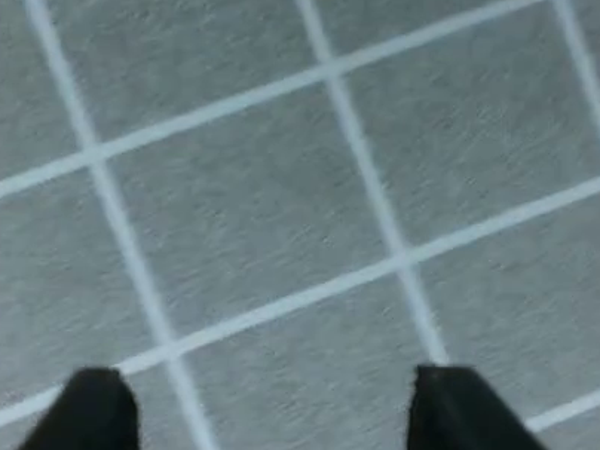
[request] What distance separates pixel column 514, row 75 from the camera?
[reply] 25.8 centimeters
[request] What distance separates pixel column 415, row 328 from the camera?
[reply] 25.8 centimeters
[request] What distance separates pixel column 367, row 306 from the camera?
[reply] 25.5 centimeters
